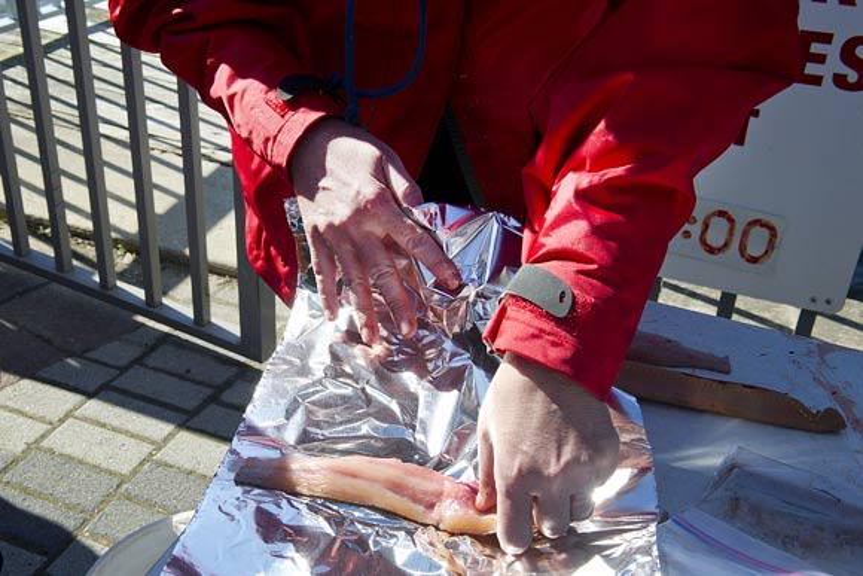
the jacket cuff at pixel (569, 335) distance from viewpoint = 4.0 feet
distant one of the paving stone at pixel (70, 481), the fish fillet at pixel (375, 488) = the paving stone
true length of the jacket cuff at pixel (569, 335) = 0.4 feet
